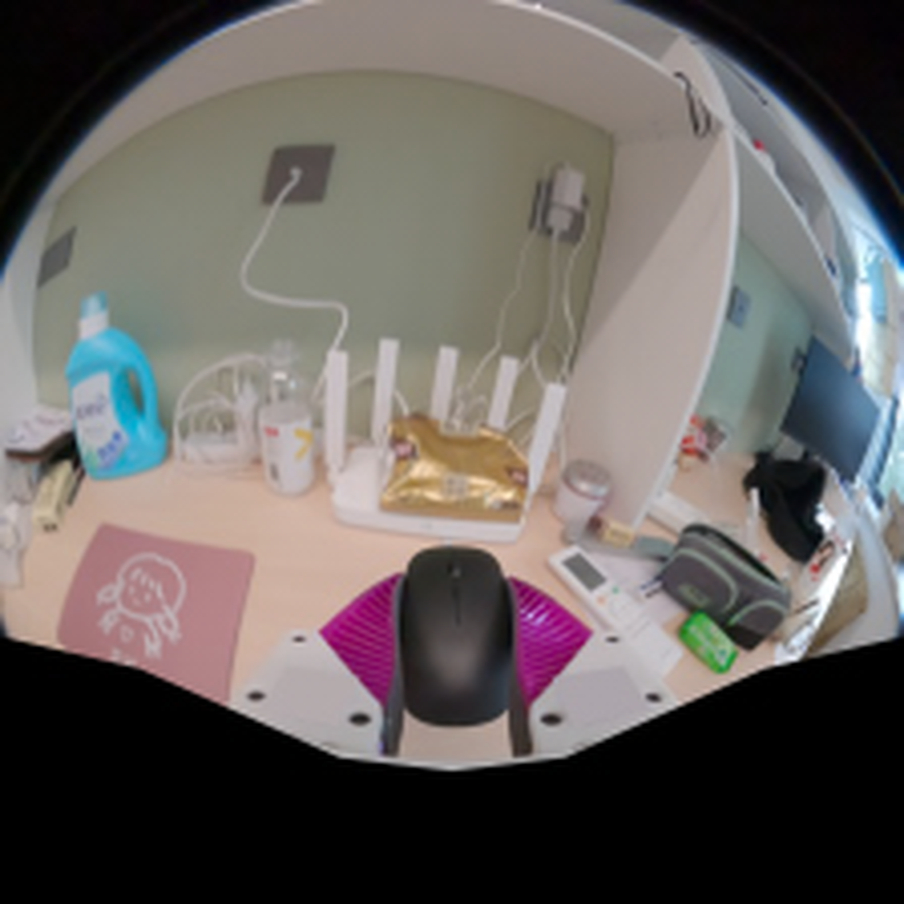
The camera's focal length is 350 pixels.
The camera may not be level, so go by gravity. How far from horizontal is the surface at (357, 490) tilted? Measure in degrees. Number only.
3
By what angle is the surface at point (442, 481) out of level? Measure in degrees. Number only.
52
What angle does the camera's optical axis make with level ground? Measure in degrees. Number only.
30
